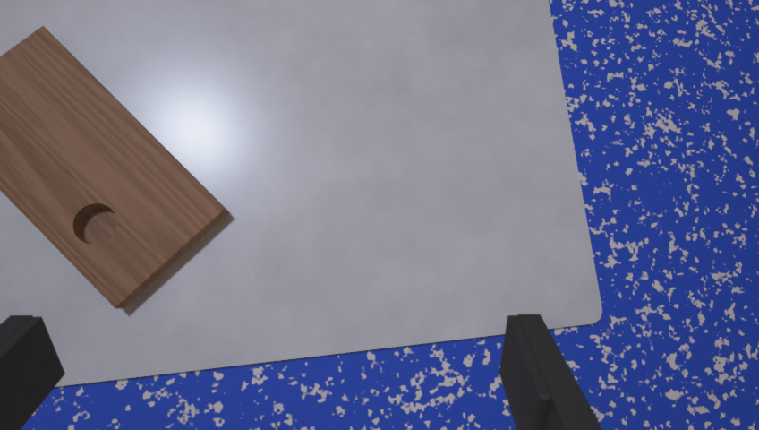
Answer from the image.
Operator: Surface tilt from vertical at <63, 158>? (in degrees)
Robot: 90
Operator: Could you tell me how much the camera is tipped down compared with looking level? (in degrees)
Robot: 78
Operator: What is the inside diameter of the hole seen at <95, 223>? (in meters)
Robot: 0.020
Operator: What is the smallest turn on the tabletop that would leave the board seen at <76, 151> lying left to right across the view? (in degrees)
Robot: 44
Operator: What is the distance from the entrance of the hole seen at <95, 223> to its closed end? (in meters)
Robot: 0.007
